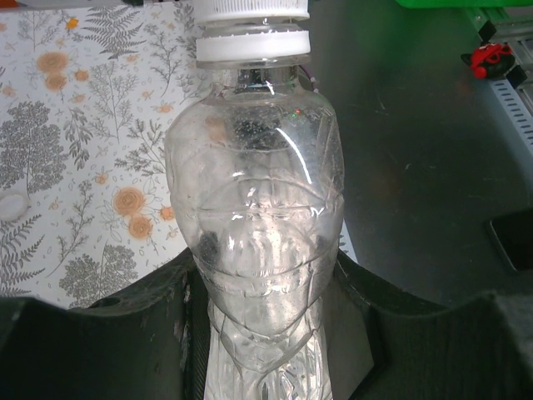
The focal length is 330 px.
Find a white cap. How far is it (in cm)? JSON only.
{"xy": [204, 14], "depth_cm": 7.7}
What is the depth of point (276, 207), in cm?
8.2
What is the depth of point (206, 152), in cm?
8.4
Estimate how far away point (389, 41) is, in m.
0.593
